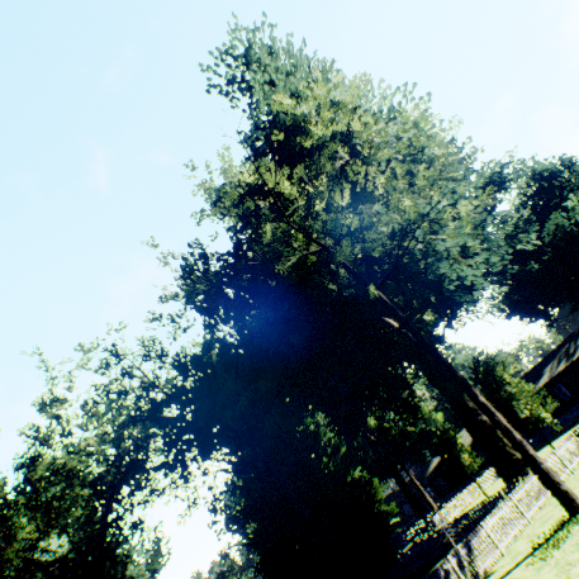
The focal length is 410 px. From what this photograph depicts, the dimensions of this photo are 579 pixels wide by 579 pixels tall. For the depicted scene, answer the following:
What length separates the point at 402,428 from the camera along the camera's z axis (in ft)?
200

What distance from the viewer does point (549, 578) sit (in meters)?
11.8

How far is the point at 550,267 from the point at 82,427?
178 feet

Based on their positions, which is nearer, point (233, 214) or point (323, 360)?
point (233, 214)

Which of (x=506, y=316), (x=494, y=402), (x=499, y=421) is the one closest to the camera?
(x=499, y=421)

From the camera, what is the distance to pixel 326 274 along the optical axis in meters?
18.6

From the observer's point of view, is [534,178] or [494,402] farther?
[534,178]

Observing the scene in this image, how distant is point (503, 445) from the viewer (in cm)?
2941

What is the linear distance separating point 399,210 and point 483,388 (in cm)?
1605

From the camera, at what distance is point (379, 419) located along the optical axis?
2465 inches

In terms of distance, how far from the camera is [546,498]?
2064 cm

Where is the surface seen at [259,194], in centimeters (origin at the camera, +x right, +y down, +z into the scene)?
(-191, -631, 2609)

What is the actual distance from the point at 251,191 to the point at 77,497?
2406 cm

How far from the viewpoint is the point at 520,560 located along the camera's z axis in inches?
591

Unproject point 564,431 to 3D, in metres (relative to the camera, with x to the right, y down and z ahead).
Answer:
(28.44, 14.40, 41.74)

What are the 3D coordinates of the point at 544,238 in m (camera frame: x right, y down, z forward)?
(33.43, -6.82, 51.09)

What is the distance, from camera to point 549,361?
154 ft

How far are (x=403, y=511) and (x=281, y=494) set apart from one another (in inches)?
2131

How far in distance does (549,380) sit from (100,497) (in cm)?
4555

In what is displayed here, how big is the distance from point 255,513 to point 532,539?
2052 cm

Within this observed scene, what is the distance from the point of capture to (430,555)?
94.4ft

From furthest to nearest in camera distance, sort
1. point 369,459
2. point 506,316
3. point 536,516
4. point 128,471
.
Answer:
point 369,459 → point 506,316 → point 128,471 → point 536,516
